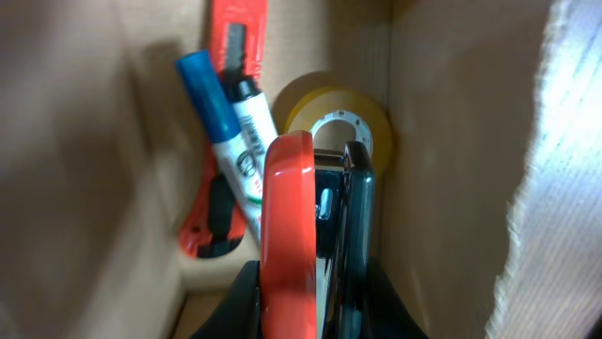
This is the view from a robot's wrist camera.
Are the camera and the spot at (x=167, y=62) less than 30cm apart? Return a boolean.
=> True
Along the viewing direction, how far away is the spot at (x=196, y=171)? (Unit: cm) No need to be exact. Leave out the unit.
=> 17
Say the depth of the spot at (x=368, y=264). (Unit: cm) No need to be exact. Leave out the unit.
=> 7
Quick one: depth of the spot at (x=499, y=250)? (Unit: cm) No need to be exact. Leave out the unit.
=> 9
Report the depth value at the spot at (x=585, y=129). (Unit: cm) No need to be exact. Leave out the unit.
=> 18
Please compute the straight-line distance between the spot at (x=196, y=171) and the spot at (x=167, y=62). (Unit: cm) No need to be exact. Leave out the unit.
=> 6
